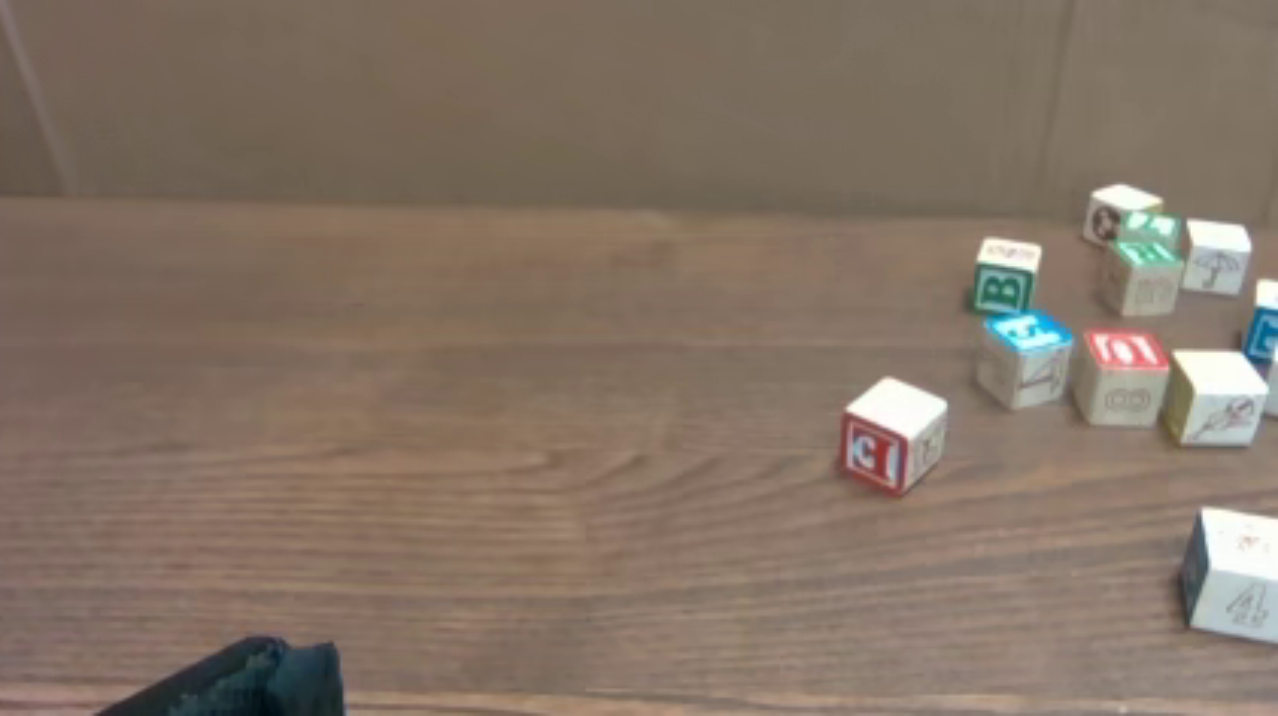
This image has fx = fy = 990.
Which way does the wooden cube @ <1243, 574> slide in the picture if it's pulled toward the whitish cube @ <1027, 341>, left or right? Left
If this photo were flipped upside down, would the wooden cube @ <1243, 574> appear below the whitish cube @ <1027, 341>? No
